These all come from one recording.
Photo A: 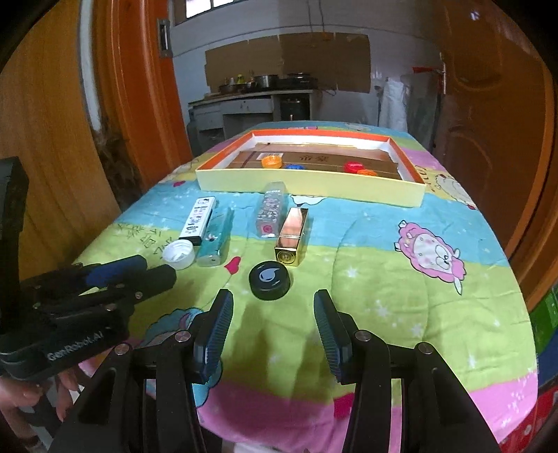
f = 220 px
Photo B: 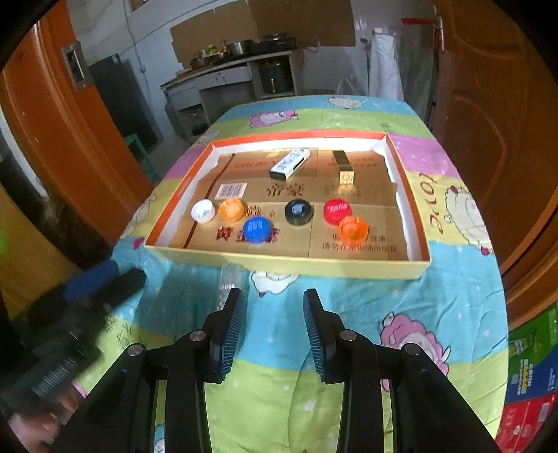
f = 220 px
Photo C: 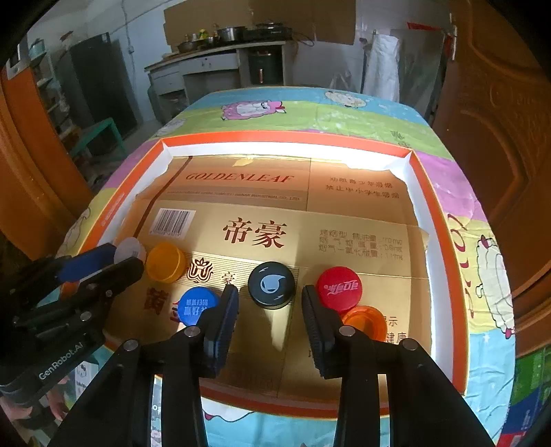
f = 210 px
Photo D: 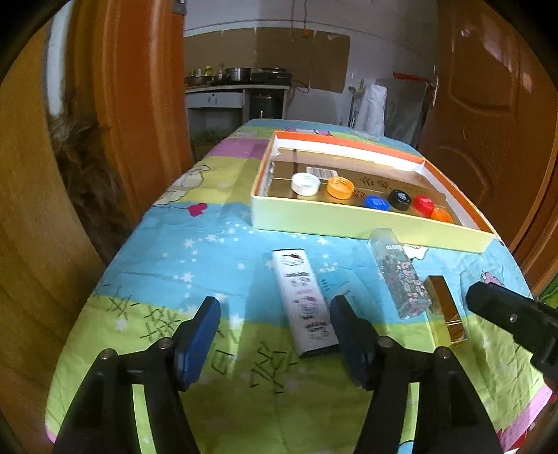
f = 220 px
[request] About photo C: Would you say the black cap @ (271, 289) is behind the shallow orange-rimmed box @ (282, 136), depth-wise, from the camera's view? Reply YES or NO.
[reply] NO
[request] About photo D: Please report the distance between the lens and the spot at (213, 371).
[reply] 10.0 cm
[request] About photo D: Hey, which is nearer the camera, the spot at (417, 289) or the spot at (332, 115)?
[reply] The spot at (417, 289)
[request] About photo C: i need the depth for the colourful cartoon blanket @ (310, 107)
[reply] 32.6 cm
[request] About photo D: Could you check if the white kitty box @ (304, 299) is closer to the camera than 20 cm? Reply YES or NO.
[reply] YES
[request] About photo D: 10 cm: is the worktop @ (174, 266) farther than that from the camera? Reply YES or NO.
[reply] YES
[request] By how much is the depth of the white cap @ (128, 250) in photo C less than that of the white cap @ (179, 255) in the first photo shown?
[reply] 3.3 cm
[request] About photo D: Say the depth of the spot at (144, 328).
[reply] 11.1 cm
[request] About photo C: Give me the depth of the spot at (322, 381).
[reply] 10.2 cm
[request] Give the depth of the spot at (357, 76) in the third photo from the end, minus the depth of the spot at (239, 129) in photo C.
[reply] 114.7 cm
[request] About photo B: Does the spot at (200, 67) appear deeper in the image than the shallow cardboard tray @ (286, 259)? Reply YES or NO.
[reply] YES
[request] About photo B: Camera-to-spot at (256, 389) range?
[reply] 14.4 cm
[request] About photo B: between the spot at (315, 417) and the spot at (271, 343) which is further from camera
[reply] The spot at (271, 343)
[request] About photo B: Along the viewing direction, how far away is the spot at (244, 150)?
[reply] 35.2 cm
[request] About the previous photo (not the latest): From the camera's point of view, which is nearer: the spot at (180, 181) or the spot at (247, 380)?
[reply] The spot at (247, 380)
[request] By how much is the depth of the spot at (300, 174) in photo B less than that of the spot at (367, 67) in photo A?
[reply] 117.5 cm
